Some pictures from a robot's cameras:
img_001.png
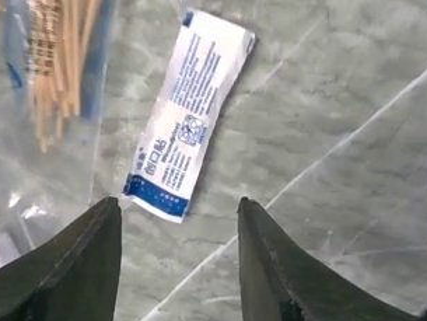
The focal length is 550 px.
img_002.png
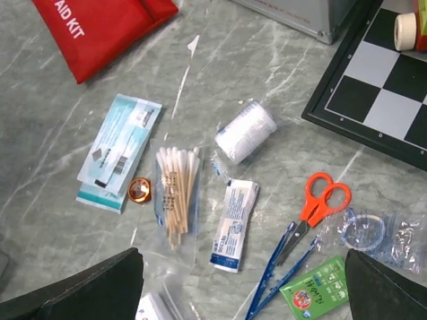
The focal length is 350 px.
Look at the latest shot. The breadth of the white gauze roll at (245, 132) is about 33 mm.
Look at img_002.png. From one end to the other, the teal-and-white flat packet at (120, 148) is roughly 122 mm.
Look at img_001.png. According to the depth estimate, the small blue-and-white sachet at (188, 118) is 219 mm from the camera.
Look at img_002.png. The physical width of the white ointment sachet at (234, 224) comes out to 26 mm.
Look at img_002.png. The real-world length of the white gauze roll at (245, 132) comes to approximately 53 mm.
